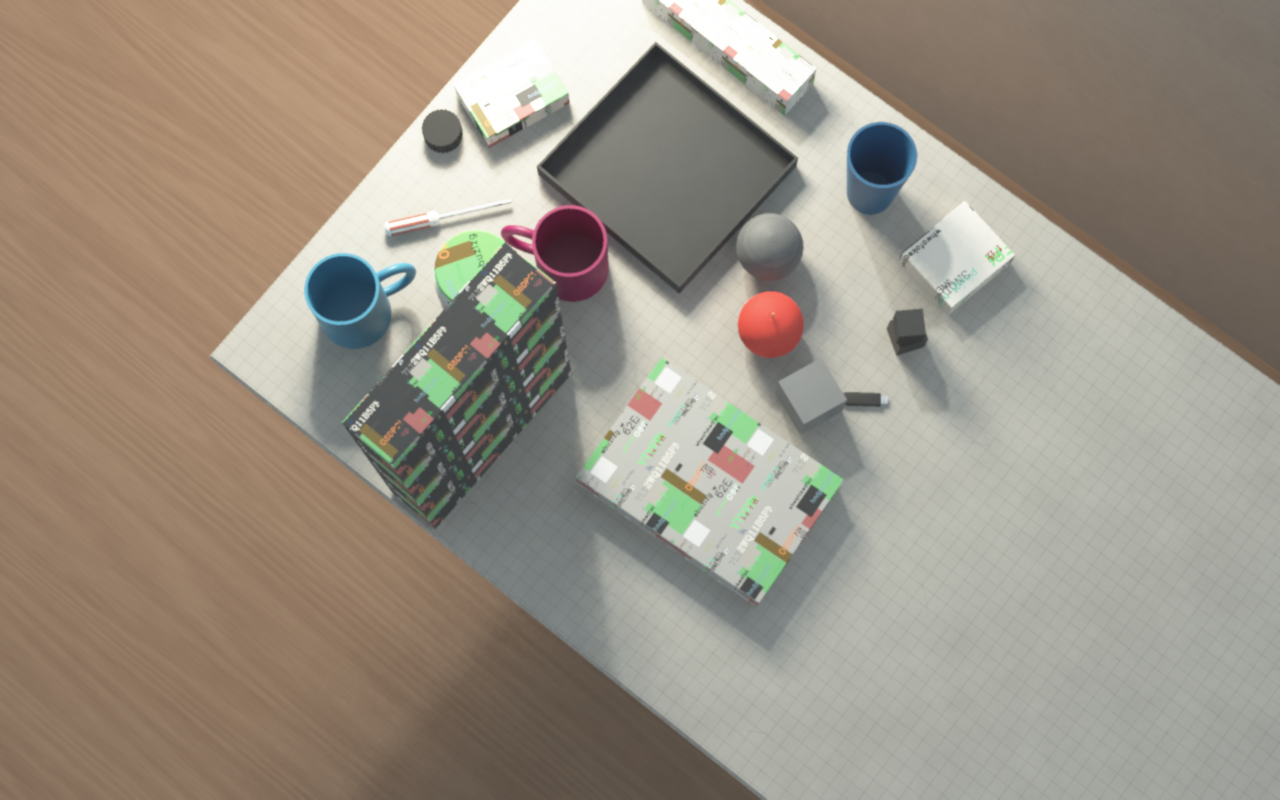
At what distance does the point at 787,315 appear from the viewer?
5.970 feet

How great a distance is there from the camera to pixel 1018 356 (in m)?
1.867

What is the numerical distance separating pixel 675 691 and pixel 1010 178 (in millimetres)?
1072

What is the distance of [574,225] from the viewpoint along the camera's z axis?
186.8 centimetres

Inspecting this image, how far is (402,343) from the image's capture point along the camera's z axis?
1876mm

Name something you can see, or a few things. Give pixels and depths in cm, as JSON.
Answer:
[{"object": "block", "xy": [810, 396], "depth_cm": 181.0}, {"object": "cube", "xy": [909, 326], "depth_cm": 181.8}]

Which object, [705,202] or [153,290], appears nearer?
[705,202]

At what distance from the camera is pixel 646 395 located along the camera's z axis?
182.8 cm

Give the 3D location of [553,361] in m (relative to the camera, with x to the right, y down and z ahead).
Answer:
(-0.081, -0.036, 1.763)

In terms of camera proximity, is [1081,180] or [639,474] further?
[1081,180]

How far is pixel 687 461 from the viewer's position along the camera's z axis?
5.946 ft

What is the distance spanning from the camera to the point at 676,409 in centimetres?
182.5

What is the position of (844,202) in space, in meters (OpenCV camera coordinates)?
(0.207, -0.200, 1.907)

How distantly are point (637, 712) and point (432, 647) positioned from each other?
276mm

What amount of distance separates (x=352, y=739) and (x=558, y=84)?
93.7 cm

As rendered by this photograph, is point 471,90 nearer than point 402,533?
Yes

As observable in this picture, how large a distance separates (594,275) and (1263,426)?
67.4 centimetres

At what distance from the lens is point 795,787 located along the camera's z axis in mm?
1770
